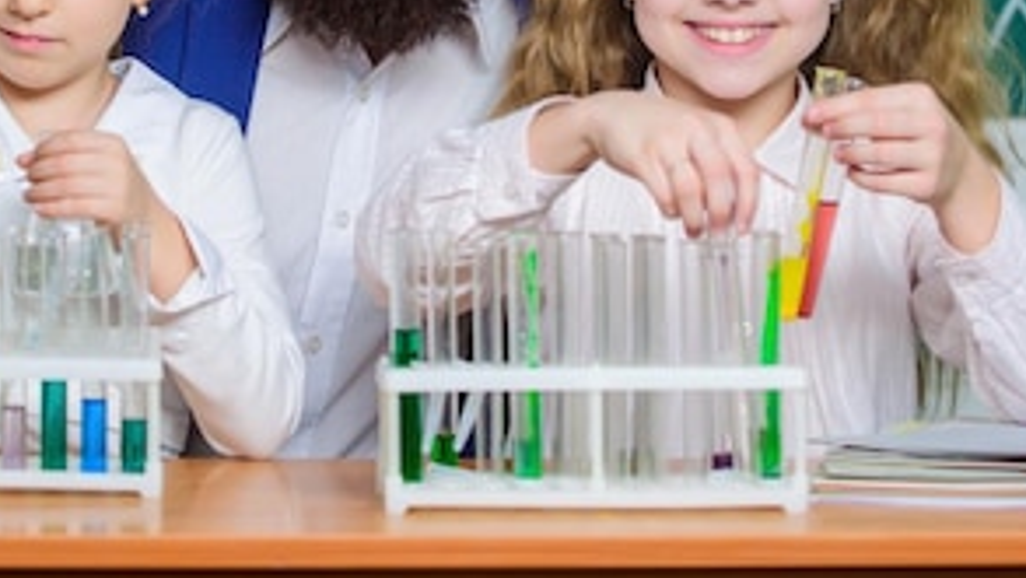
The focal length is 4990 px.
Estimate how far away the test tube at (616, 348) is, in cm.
286.0
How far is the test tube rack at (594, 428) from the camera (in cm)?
285.0
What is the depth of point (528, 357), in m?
2.858
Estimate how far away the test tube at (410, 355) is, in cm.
287.2
